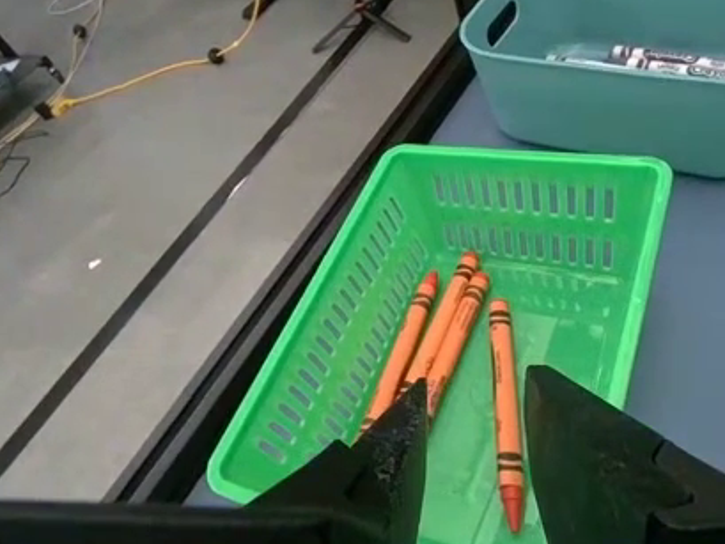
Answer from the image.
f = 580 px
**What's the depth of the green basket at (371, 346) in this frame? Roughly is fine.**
It's about 23 cm away.

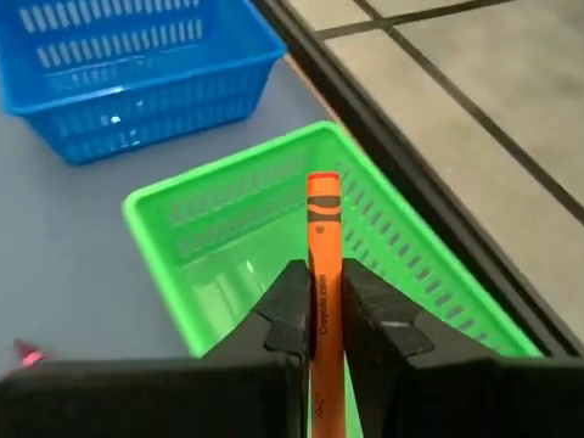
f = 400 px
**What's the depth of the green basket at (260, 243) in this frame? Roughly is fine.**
It's about 23 cm away.

